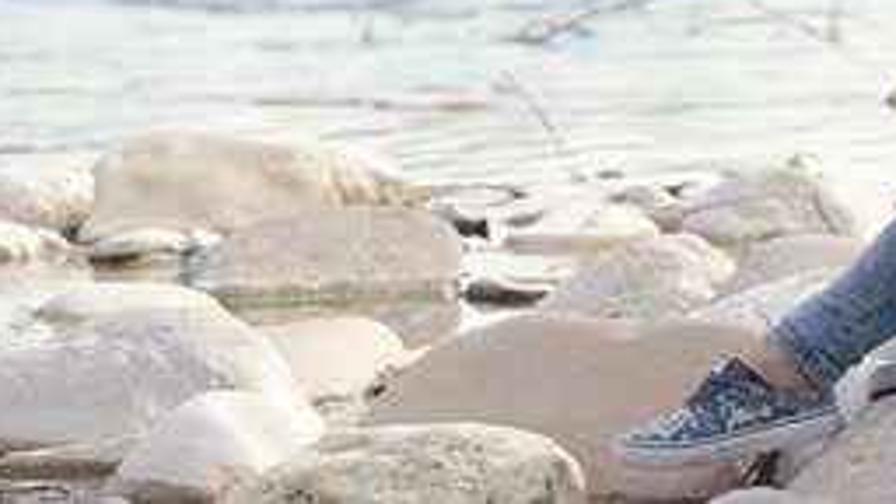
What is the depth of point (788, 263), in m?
4.752
